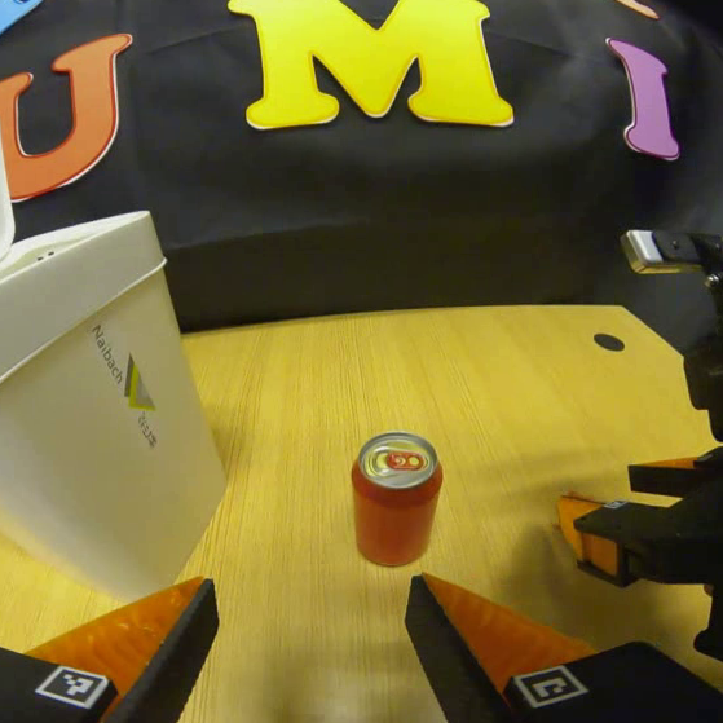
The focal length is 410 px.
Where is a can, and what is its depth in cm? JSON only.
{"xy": [396, 468], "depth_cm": 25.4}
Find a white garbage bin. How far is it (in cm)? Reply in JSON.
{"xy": [17, 358], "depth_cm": 14.9}
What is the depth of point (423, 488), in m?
0.248
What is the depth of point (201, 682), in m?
0.237
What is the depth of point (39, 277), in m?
0.150
